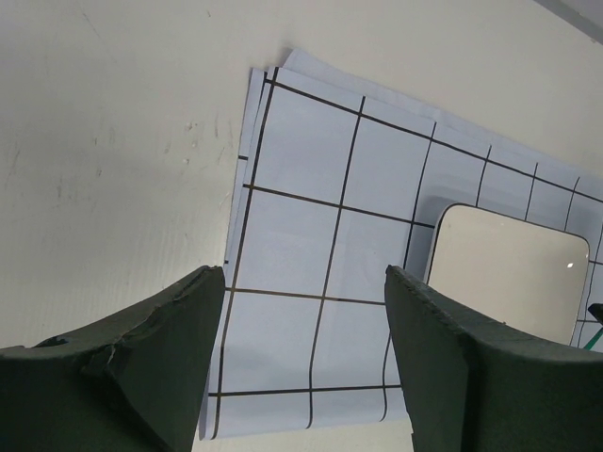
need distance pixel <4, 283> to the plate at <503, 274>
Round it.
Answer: ~45 centimetres.
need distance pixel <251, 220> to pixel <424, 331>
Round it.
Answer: ~21 centimetres.
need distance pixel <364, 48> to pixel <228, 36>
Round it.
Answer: ~12 centimetres.
